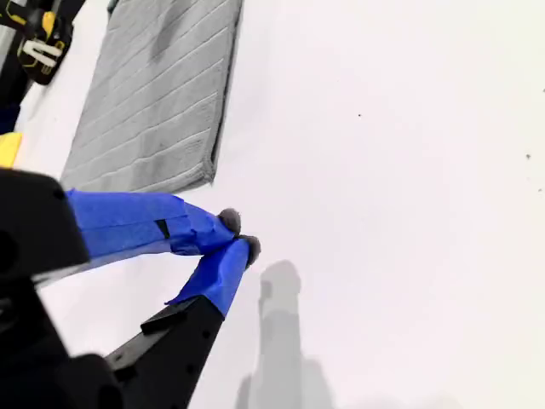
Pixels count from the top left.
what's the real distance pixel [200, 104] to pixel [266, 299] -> 145 mm
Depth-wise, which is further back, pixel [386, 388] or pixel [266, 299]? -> Pixel [266, 299]
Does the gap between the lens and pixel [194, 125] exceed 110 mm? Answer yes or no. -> Yes
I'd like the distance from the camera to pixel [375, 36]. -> 165 mm
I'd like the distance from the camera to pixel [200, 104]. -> 253 mm
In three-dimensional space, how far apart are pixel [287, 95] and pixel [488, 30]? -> 93 mm
